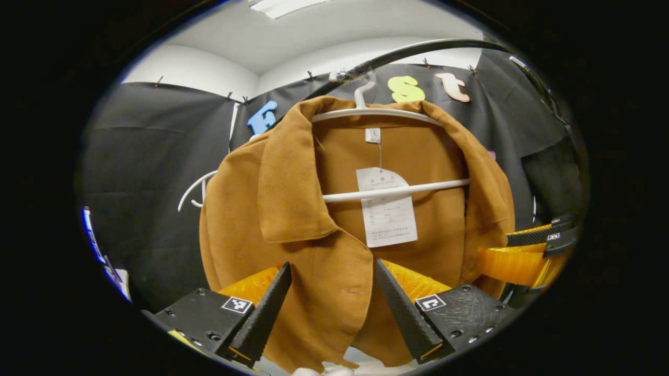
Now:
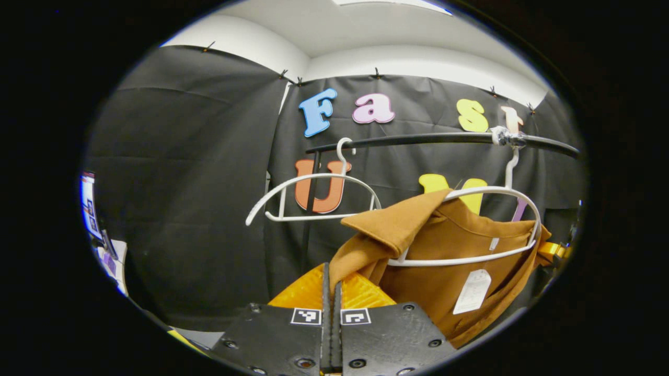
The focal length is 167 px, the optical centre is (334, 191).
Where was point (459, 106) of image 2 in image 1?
[390, 84]
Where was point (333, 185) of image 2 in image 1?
hidden
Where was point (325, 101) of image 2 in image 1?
[268, 113]
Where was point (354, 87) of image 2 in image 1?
[291, 94]
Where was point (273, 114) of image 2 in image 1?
[226, 135]
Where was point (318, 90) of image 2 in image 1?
[261, 105]
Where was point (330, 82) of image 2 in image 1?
[271, 94]
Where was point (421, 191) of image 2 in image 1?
hidden
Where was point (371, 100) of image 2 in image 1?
hidden
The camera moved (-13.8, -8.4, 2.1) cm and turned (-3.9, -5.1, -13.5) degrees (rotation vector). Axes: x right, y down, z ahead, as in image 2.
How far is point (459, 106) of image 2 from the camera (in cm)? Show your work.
Match in image 1: (390, 84)
Lens distortion: too large to triangulate
Estimated depth ≈ 56.3 cm
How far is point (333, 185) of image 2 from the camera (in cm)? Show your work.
Match in image 1: hidden, so can't triangulate
Estimated depth ≈ 80.8 cm
